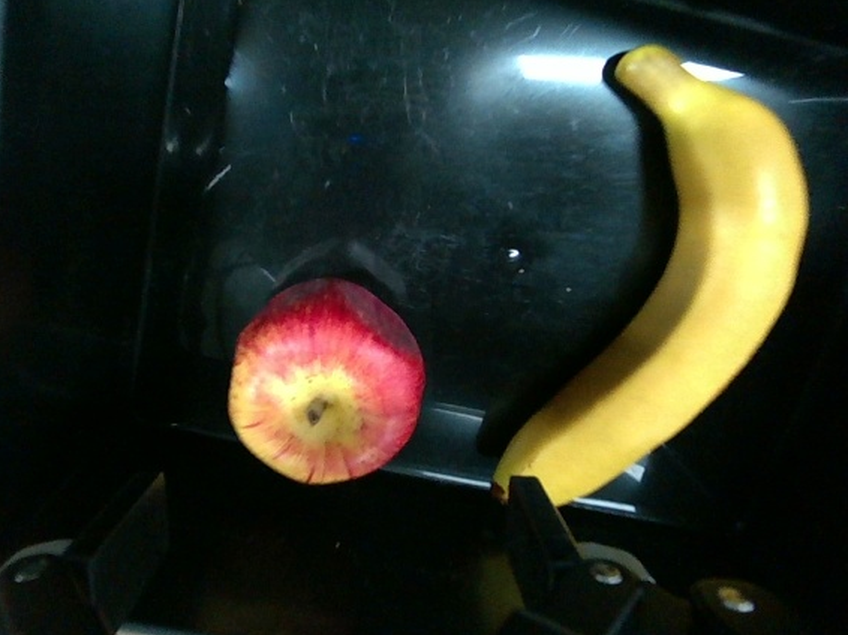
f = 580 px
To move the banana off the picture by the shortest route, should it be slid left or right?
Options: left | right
right
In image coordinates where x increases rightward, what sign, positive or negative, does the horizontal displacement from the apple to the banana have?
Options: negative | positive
positive
